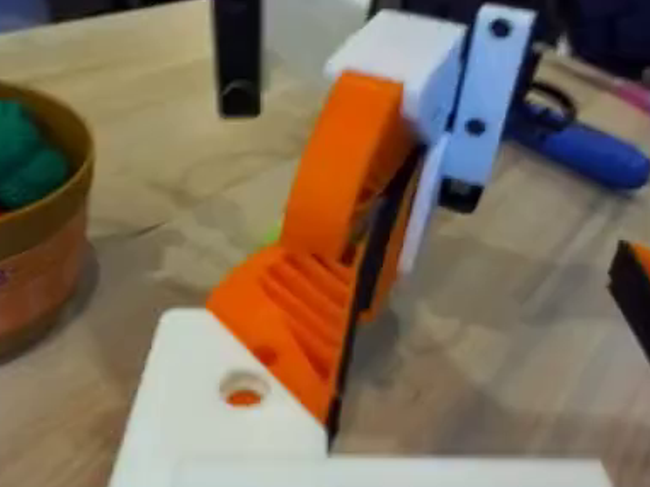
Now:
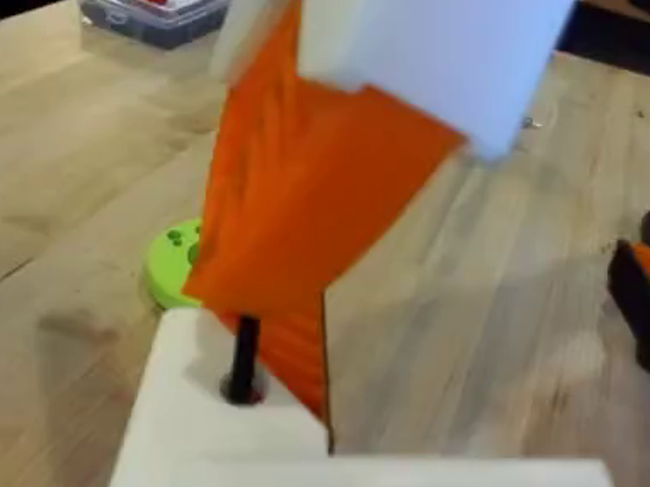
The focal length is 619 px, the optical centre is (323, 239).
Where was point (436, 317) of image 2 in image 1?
[532, 356]
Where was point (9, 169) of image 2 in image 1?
[155, 139]
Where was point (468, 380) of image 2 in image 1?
[556, 424]
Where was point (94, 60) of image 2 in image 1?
hidden
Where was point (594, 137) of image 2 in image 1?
out of view
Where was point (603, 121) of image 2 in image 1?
out of view
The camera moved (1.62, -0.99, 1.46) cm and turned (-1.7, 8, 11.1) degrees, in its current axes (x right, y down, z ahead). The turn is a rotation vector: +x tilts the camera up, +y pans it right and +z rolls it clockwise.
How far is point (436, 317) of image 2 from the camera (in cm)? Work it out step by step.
In image 1: (532, 356)
Lens distortion: small
Corrected for the turn = (532, 356) rotated by (1.7, -8, -11.1) degrees = (455, 301)
Disparity in x = 455 - 436 = 19 px
Pixels from centre = 455 - 323 = 132 px
Depth = (focal length × move right - pixels from centre × move ahead) / disparity = (619 × 1.62 - 132 × 1.46) / 19 = (1002.78 - 192.72) / 19 = 810.06 / 19 = 42.6 cm
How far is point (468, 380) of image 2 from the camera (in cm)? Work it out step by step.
In image 1: (556, 424)
Lens distortion: small
Corrected for the turn = (556, 424) rotated by (1.7, -8, -11.1) degrees = (488, 359)
Disparity in y = 359 - 380 = -21 px
Pixels from centre = 359 - 239 = 120 px
Depth = (focal length × move down - pixels from centre × move ahead) / disparity = (619 × (-0.99) - 120 × 1.46) / (-21) = (-612.81 - 175.2) / (-21) = -788.01 / (-21) = 37.5 cm
